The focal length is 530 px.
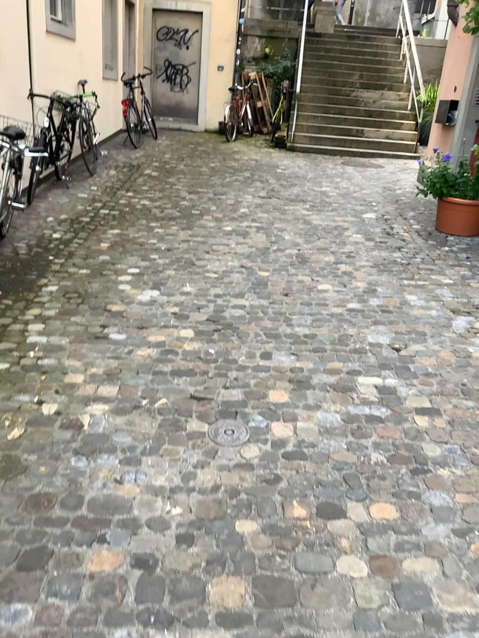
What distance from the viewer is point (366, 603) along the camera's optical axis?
65.1 inches

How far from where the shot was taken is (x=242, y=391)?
2.69 metres

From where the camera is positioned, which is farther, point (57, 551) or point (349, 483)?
point (349, 483)

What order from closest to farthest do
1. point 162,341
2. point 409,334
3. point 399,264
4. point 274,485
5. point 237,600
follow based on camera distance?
point 237,600 < point 274,485 < point 162,341 < point 409,334 < point 399,264

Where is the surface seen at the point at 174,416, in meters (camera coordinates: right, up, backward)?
(-0.30, -0.49, -2.49)

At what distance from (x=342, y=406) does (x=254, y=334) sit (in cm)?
82

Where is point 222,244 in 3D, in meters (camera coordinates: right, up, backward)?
(-0.15, 0.60, -4.73)

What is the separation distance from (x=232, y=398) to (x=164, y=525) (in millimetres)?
831

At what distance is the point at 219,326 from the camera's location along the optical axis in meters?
3.31

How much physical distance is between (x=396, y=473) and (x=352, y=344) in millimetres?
1122

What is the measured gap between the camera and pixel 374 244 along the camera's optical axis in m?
4.95

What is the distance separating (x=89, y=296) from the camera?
3623 millimetres

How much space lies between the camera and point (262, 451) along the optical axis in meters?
2.29

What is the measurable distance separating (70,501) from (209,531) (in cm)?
54

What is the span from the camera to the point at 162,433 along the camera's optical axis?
2.37 meters

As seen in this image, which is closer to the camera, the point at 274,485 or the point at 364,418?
the point at 274,485

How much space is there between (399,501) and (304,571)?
52 cm

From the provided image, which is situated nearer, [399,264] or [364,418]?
[364,418]

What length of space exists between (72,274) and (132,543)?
2.53 meters

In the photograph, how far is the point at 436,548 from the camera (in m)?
1.87

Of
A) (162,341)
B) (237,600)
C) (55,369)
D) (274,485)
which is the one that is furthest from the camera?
(162,341)

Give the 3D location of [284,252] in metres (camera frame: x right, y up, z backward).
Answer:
(0.40, 0.52, -4.63)

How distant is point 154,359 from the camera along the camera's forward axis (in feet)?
9.64
